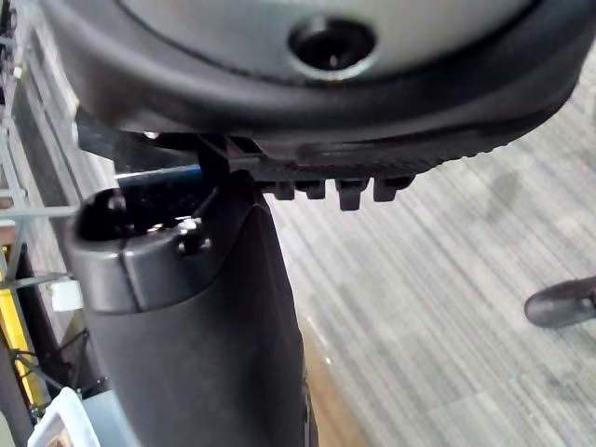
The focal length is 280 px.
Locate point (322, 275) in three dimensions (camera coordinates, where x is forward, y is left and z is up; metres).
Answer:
(0.832, -0.057, -0.138)

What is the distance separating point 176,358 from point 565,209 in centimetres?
68.8

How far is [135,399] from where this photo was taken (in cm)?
5.4

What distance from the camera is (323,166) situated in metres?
0.073

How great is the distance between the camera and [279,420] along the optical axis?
73 mm

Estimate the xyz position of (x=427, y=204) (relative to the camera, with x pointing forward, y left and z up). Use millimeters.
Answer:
(641, -284, 55)

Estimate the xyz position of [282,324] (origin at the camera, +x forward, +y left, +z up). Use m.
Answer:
(0.072, 0.005, -0.024)

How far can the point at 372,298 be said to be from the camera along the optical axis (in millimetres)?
760

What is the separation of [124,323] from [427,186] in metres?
0.672

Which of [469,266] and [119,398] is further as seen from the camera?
[469,266]

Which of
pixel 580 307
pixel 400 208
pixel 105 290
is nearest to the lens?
pixel 105 290

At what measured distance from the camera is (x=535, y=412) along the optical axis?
1.971 ft

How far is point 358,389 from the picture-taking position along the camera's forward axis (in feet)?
2.764

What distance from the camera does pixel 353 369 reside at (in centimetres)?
83.6

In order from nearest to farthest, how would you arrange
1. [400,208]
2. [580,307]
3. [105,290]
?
[105,290] → [580,307] → [400,208]

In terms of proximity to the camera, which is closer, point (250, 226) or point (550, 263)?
point (250, 226)

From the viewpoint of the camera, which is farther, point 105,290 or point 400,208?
point 400,208

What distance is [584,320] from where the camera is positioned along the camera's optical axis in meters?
0.481

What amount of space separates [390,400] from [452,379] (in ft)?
0.641

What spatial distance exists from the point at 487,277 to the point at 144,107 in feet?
2.322

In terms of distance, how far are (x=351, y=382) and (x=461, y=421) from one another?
0.958 feet

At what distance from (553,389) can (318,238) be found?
0.613 m

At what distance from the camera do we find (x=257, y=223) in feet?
0.214
